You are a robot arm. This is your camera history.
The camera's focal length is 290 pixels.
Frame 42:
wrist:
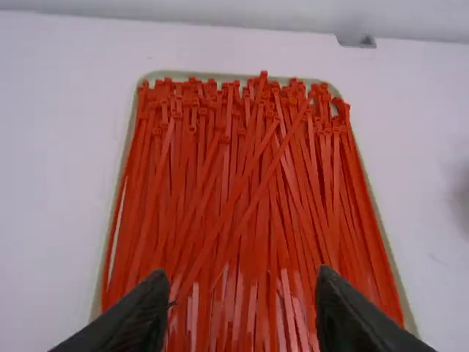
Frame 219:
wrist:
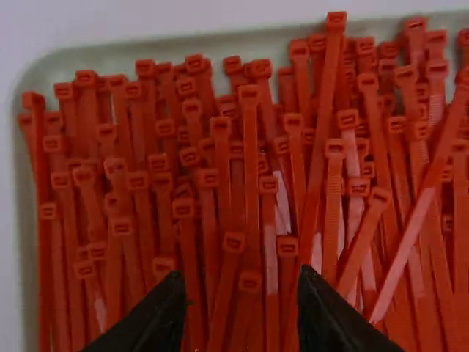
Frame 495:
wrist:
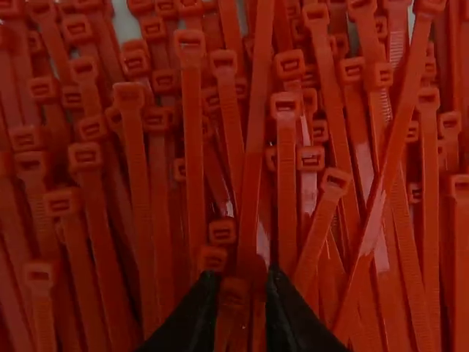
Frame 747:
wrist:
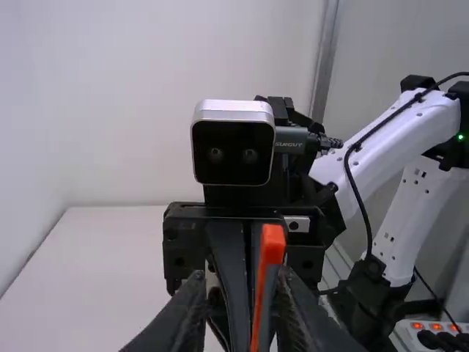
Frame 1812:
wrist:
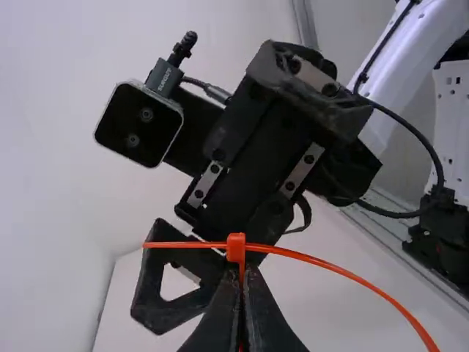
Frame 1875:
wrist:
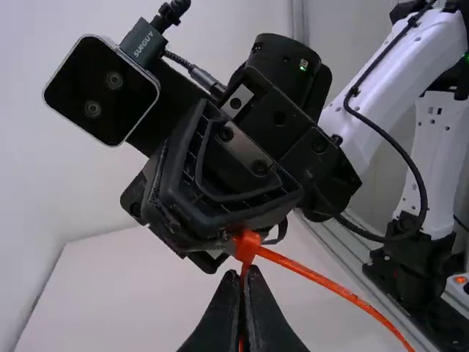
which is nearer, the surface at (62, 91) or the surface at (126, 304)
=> The surface at (62, 91).
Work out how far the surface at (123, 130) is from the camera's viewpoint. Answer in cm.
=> 14.8 cm.
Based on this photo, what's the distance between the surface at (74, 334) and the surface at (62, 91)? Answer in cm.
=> 59.1 cm.
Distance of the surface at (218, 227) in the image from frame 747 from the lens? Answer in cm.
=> 15.8 cm.
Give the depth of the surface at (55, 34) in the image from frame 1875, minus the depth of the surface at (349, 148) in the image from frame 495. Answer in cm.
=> 57.9 cm.
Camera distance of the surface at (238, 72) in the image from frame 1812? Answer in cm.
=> 83.9 cm.
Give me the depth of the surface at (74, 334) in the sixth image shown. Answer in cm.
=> 55.2 cm.
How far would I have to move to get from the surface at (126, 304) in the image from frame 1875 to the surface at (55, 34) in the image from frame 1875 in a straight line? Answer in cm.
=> 65.1 cm.
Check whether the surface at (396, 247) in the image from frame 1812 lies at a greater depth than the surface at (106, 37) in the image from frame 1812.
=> No.
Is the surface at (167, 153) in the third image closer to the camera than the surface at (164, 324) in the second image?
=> No.
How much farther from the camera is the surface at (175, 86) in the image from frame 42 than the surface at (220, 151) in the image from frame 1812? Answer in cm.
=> 18.9 cm.
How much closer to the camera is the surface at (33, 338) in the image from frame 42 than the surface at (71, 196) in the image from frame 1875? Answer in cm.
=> 62.4 cm.
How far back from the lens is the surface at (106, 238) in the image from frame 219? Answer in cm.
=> 12.8 cm.
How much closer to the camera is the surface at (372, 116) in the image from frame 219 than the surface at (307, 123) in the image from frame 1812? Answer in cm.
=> 3.9 cm.
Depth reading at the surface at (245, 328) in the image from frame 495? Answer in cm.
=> 9.4 cm.
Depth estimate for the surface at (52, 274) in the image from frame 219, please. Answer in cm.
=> 13.2 cm.
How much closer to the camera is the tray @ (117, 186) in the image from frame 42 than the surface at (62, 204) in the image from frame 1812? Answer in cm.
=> 50.6 cm.
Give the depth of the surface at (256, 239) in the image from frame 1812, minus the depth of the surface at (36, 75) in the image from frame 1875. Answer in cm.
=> -52.9 cm.
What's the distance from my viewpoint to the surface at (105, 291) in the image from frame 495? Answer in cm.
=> 9.3 cm.
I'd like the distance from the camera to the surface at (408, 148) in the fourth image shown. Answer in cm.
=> 32.6 cm.
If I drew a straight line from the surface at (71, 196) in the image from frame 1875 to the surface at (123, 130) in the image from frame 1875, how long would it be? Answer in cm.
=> 81.5 cm.
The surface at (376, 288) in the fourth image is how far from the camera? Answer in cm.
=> 44.2 cm.
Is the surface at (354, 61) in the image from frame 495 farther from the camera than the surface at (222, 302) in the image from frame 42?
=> No.
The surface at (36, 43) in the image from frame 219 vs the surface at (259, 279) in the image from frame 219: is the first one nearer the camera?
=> No.
